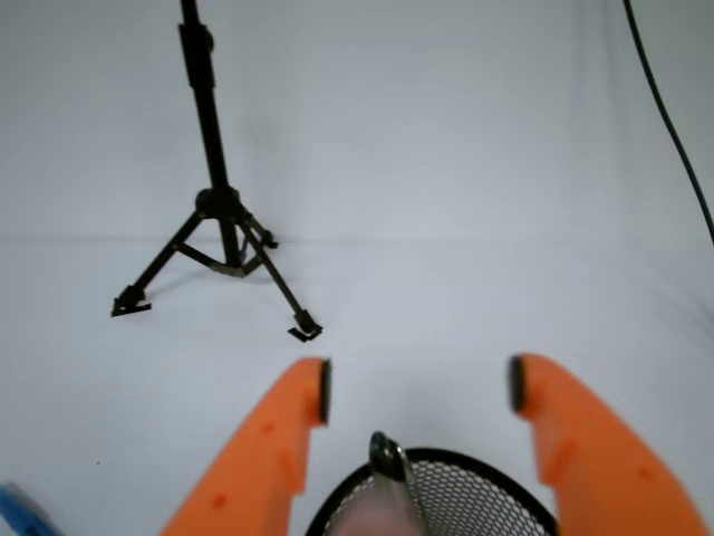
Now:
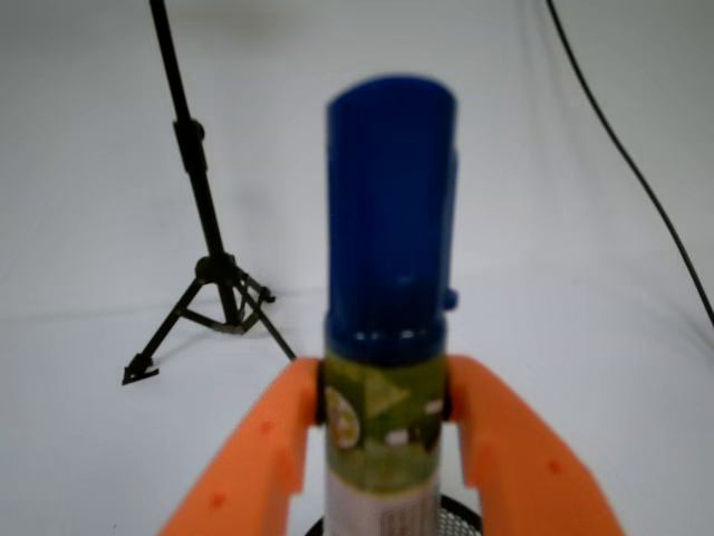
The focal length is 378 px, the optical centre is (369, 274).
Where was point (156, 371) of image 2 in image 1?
[148, 306]
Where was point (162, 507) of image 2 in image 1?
[145, 448]
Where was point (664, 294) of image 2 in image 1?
[689, 282]
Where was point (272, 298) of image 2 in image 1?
[275, 244]
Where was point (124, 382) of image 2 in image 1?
[113, 314]
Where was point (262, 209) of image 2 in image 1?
[273, 144]
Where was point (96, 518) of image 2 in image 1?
[74, 454]
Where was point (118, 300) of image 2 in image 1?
[112, 228]
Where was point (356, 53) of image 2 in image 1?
out of view
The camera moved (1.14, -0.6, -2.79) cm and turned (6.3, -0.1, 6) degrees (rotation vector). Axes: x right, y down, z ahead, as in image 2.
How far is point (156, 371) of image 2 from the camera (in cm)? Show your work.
In image 1: (148, 306)
Lens distortion: small
Without the rotation = (148, 306) rotated by (-6.3, 0.1, -6) degrees = (152, 372)
Disparity in x = 152 - 156 = -4 px, too small to triangulate
Depth ≈ 37.7 cm
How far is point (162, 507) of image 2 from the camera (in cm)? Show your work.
In image 1: (145, 448)
Lens distortion: small
Without the rotation = (145, 448) rotated by (-6.3, 0.1, -6) degrees = (155, 526)
Disparity in y = 526 - 507 = 19 px
Pixels from centre = 526 - 274 = 252 px
Depth = (focal length * move down - pixels from centre * move ahead) / disparity = (378 * (-0.6) - 252 * (-2.79)) / 19 = (-226.8 - (-703.08)) / 19 = 476.28 / 19 = 25.1 cm
